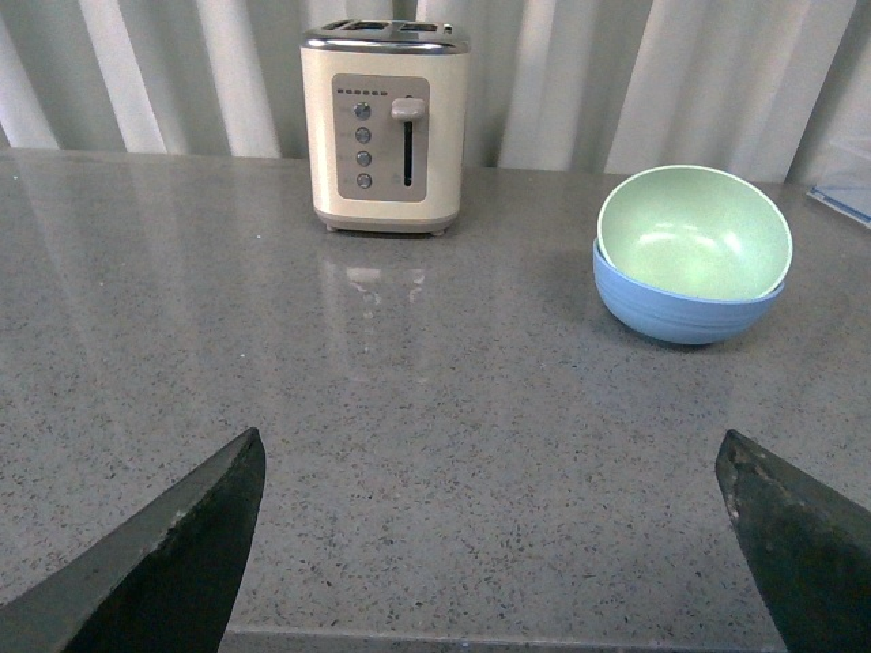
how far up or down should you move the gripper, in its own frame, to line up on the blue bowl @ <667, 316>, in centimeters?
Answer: down by 10.2 cm
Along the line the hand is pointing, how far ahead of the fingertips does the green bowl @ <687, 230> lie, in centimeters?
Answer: approx. 34.0 cm
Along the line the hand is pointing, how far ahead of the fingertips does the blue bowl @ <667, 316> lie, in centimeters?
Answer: approx. 24.4 cm
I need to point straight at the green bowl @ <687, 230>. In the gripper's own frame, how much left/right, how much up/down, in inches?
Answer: right by 7.7 in and down by 3.0 in
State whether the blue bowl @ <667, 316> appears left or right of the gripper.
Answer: right
